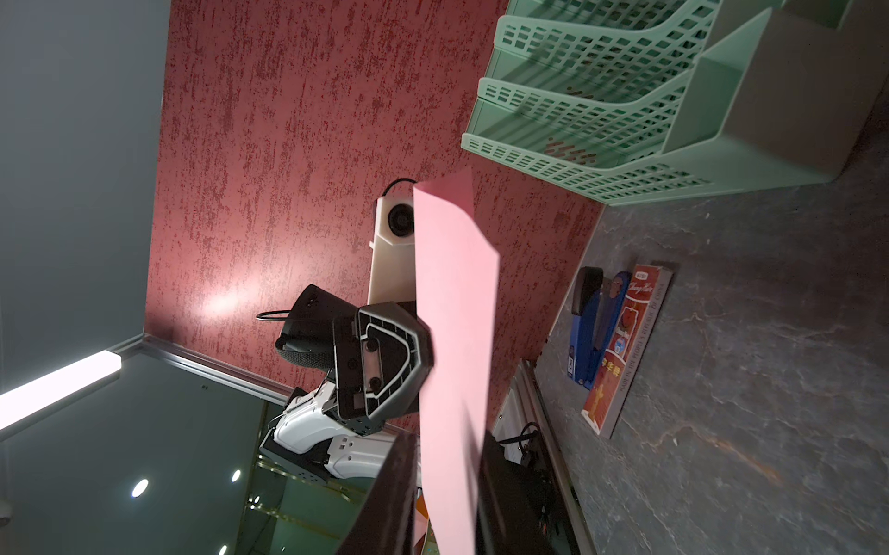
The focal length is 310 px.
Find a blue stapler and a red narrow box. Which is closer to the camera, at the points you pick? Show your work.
Blue stapler: at (601, 329), depth ≈ 41.4 cm
Red narrow box: at (625, 347), depth ≈ 36.5 cm
Comparison: 36.5 < 41.4
Answer: red narrow box
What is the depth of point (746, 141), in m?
0.216
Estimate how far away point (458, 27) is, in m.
0.600
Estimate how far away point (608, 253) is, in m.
0.497
